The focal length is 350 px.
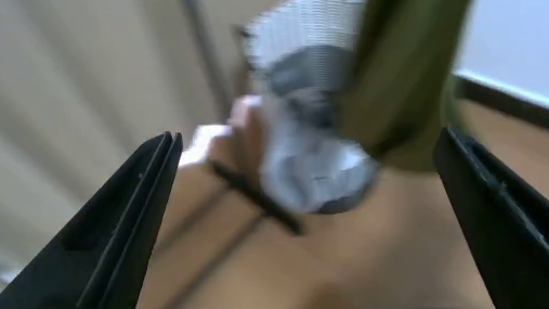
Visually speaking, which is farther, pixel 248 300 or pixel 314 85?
pixel 314 85

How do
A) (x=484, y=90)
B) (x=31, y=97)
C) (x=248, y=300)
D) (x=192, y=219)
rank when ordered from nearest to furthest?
(x=31, y=97) < (x=248, y=300) < (x=192, y=219) < (x=484, y=90)

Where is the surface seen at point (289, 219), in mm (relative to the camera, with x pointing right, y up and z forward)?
(40, -180, 989)

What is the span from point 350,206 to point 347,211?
0.082 feet

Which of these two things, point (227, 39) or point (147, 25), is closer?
point (147, 25)

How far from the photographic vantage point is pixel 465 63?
1.24 meters

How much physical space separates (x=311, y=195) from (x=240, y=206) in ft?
1.50

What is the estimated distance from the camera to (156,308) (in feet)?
2.96

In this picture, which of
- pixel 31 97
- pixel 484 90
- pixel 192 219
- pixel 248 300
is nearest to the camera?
pixel 31 97

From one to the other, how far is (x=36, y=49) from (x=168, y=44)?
0.30 m

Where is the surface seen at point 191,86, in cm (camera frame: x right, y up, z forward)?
(-24.5, 20.0, 105.0)

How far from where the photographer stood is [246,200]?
41.87 inches

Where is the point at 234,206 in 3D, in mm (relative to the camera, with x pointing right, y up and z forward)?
(-120, -153, 1058)

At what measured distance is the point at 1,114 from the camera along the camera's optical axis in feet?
2.39

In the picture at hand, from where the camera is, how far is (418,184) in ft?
3.41

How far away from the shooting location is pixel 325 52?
1.04 meters

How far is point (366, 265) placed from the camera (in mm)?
908

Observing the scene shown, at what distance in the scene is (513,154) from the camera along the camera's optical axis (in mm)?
1084

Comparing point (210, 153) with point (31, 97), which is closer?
point (31, 97)

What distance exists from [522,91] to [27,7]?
4.503 feet

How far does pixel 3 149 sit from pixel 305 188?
637 millimetres

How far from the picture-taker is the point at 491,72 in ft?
3.93

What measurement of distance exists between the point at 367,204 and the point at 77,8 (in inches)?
33.34
